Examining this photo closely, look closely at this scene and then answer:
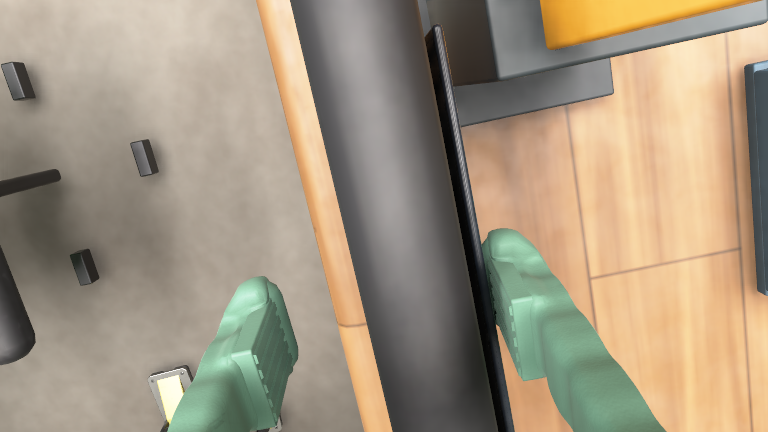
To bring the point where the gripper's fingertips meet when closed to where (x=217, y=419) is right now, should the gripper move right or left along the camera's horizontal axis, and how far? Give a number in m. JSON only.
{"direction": "left", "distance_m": 0.039}

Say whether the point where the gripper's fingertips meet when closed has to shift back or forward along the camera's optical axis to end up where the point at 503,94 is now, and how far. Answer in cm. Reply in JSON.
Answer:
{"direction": "forward", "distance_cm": 20.2}

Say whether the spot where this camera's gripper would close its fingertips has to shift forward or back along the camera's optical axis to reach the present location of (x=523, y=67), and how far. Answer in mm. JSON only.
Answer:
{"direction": "forward", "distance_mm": 20}

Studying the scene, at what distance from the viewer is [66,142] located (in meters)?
1.240

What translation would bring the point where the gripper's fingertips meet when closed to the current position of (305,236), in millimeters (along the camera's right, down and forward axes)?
(-193, 22, 1119)

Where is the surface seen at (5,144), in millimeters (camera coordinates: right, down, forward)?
(-886, -167, 1240)

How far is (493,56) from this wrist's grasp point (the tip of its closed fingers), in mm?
97

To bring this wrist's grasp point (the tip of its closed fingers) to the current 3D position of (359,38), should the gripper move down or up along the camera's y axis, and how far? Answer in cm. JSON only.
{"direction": "up", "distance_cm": 6.7}

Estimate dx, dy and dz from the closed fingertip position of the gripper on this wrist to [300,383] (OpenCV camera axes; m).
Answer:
(-0.219, 0.409, 1.208)

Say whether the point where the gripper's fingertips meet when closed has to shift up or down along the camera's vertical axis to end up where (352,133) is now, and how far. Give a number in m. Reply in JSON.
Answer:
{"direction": "up", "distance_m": 0.047}

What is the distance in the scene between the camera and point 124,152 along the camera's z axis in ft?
4.088

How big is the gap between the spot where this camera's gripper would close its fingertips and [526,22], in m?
0.111

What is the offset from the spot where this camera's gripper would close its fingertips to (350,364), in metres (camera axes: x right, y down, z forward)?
(-0.029, 0.098, 0.274)

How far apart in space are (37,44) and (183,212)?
487 mm

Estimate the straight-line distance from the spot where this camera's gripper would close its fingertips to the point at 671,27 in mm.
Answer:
142

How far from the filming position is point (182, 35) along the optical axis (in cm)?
118.8

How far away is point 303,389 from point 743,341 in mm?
1132

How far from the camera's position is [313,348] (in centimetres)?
136.0

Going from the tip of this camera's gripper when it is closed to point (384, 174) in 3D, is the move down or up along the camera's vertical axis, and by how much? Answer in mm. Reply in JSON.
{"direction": "up", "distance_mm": 37}

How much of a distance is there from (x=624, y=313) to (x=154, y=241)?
1148 mm
